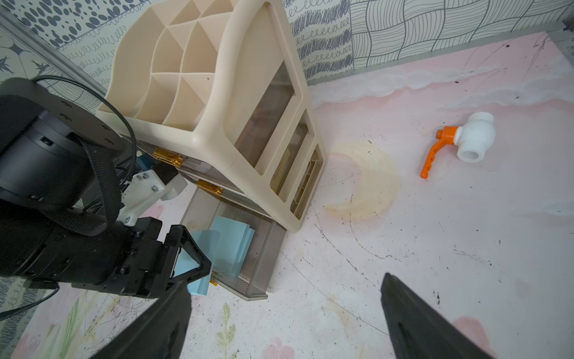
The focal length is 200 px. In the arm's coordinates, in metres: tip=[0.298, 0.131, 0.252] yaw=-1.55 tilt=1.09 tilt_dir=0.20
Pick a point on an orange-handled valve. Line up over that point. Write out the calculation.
Orange-handled valve: at (475, 137)
Spot straight below the gripper: (341, 311)
Offset right in the picture ≈ 0.223 m
Offset up in the picture ≈ 0.193 m
Picture right, in the arm's axes = (cos(yaw), sin(yaw)) = (cos(-1.55), sin(-1.55)) = (0.021, -1.000)
Picture up, in the arm's axes = (-sin(yaw), cos(yaw)) = (1.000, 0.021)
Move = offset right × picture right + offset up × picture up = 0.223 × (0.021, -1.000) + 0.193 × (1.000, 0.021) = (0.198, -0.219) m
Target = tip + move = (0.298, 0.131) + (0.198, -0.219) = (0.496, -0.088) m
Length of the move = √(0.198² + (-0.219)²) = 0.295 m
Lined up before the move (within 0.02 m)? 0.295 ≥ 0.02, so no
